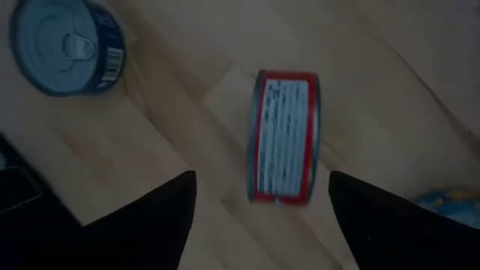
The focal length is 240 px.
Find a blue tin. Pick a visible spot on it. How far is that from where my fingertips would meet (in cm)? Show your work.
Where the fingertips would meet: pixel (264, 178), depth ~ 10.9 cm
Blue tin: pixel (61, 45), depth ~ 19.1 cm
Forward = object depth - fingertip depth = 19.1 - 10.9 = 8.2 cm
Right of the fingertips ~ -15.3 cm
Down from the fingertips ~ -9.1 cm
Straight-line distance = sqrt(forward**2 + right**2 + down**2) = sqrt(8.2**2 + (-15.3)**2 + (-9.1)**2) = 19.6 cm
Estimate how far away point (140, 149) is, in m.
0.230
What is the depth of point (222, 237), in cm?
22.8
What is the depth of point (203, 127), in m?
0.211
